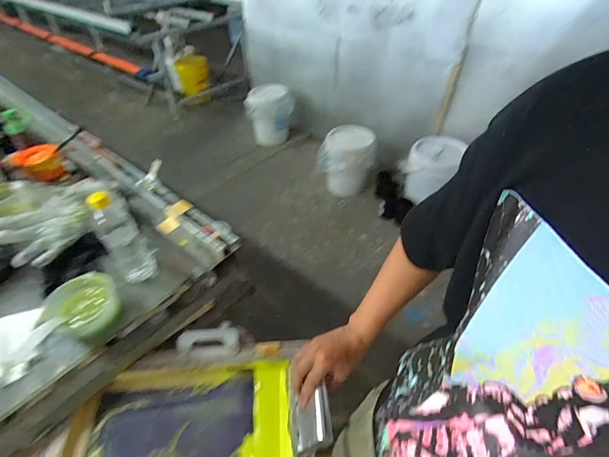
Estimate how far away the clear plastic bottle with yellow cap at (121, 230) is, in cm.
67.7
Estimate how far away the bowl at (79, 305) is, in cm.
63.1
